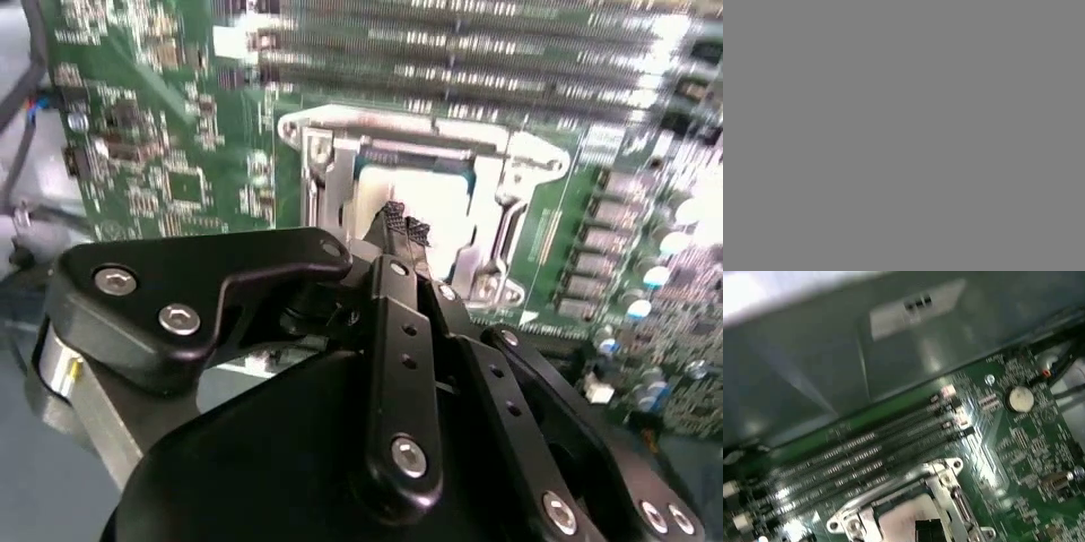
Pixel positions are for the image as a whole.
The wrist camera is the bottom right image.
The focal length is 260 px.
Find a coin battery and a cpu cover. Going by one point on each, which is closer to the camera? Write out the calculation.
Coin battery: at (1021, 398), depth: about 19.4 cm
Cpu cover: at (903, 520), depth: about 17.1 cm
Comparison: 17.1 < 19.4
Closer: cpu cover
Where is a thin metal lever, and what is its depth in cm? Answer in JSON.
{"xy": [962, 507], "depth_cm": 17.8}
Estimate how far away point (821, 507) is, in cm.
17.1
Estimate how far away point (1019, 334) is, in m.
0.182
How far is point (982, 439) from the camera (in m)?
0.192
